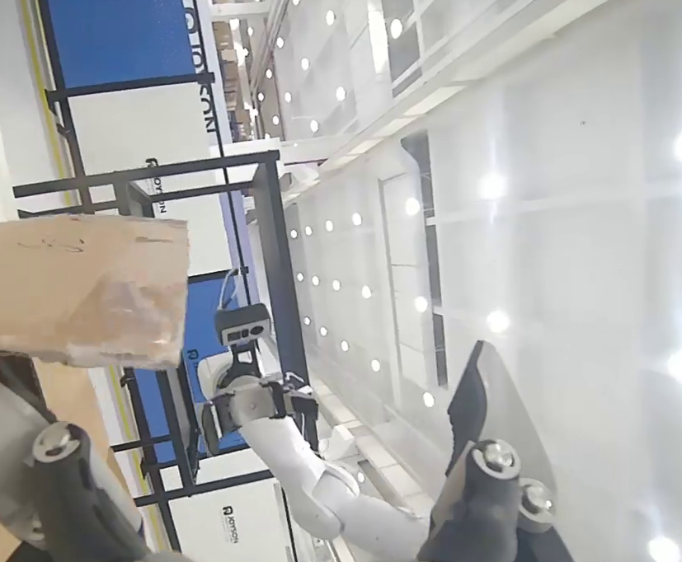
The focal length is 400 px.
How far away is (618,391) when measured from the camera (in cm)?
397.3

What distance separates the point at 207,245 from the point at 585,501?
4.638m

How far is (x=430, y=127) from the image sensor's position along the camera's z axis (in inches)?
209.87

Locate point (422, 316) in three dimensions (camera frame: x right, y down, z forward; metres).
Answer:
(1.089, 0.490, 5.498)

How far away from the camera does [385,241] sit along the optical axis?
19.121 feet

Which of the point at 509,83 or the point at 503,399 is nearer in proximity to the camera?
the point at 503,399

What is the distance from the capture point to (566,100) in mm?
4266

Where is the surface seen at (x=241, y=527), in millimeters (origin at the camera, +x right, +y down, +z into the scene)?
(-838, 2125, 3090)

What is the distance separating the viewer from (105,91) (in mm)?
2656

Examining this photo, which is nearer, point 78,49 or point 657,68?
point 78,49

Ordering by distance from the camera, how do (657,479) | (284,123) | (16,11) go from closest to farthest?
(16,11) < (657,479) < (284,123)

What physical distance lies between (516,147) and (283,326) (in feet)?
14.385

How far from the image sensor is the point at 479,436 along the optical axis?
3.59 inches

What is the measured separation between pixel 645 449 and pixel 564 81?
3.603 metres

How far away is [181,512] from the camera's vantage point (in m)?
2.905

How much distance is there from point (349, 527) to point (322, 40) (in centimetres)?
624.5

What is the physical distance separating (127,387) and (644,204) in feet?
15.382

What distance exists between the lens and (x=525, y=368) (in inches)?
182.68

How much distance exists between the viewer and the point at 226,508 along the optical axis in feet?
9.956

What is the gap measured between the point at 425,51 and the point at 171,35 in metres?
3.032

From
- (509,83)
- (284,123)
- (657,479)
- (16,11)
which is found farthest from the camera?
(284,123)

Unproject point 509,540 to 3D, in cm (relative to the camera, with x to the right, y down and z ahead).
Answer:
(3.0, 4.6, 6.9)

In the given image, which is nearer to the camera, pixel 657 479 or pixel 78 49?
pixel 78 49
